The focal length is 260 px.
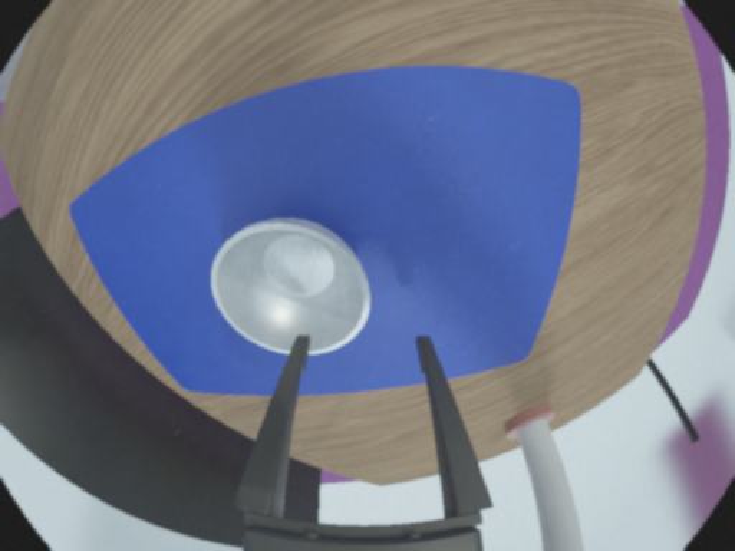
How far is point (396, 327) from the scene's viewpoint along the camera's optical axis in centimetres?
19.2

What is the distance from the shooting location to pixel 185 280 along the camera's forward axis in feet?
0.531

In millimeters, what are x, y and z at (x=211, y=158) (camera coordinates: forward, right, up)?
(118, -88, 66)

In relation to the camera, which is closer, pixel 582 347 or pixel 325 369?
pixel 325 369

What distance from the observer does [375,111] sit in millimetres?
112

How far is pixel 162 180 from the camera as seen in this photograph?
120 mm

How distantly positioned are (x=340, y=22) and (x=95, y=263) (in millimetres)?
274

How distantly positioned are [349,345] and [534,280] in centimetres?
15.6

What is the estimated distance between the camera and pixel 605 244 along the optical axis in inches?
6.29

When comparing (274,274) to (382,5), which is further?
(274,274)

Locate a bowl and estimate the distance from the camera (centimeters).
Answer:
(290,286), 16.3 centimeters

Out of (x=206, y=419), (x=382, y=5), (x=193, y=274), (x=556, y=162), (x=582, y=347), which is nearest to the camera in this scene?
(x=382, y=5)

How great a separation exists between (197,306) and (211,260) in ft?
0.167

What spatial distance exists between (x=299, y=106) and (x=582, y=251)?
0.228 m

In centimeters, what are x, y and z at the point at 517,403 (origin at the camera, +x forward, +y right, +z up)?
(30.1, 21.7, -18.6)

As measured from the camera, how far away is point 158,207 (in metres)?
0.129

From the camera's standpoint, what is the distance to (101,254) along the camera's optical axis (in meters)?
0.143

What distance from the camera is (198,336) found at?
195 mm
